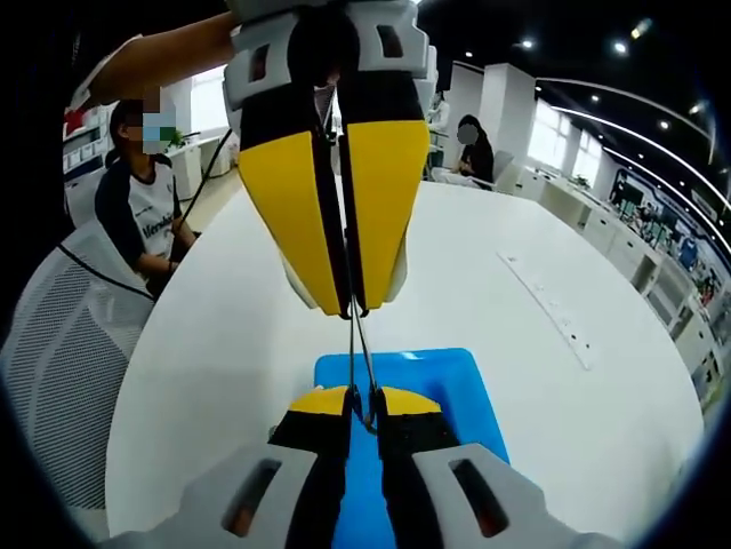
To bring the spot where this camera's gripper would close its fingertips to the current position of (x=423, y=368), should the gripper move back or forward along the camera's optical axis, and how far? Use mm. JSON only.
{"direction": "forward", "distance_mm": 59}

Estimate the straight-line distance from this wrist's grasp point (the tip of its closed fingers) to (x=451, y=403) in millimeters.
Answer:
100

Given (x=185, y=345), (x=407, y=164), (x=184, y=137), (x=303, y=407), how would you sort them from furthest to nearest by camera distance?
(x=184, y=137), (x=185, y=345), (x=303, y=407), (x=407, y=164)

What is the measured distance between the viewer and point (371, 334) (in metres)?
0.251

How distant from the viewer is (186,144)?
2684 mm

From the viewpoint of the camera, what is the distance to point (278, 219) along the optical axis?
0.172 ft

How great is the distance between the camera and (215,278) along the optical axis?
0.962ft

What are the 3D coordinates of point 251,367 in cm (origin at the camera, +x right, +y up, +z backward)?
(-11.1, -8.3, -20.1)

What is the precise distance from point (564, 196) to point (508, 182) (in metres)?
1.226

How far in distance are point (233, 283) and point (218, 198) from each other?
3.007 metres

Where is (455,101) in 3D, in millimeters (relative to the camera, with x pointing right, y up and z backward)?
(1539, 3169, -3202)

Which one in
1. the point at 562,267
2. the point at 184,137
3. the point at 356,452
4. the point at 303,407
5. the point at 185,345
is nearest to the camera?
the point at 303,407

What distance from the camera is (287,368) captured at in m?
0.207

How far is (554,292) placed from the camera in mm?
341

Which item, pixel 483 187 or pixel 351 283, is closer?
pixel 351 283

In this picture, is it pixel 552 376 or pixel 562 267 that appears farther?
pixel 562 267

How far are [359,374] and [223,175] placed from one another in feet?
14.842

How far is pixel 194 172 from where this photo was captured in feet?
8.079

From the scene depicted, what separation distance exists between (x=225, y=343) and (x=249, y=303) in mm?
63

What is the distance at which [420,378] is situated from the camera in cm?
19.2

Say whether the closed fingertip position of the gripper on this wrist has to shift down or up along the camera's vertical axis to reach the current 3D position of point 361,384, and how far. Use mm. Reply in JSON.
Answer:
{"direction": "down", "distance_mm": 23}

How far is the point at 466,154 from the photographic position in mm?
1956

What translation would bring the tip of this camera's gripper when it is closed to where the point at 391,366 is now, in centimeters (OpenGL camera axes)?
(1.4, -0.4, -5.0)

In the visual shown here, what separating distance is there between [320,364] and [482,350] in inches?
7.19

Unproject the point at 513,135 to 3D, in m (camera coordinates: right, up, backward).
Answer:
(2.475, 2.470, -3.018)

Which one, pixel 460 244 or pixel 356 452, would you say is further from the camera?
pixel 460 244

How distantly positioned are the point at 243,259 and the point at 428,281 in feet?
0.909
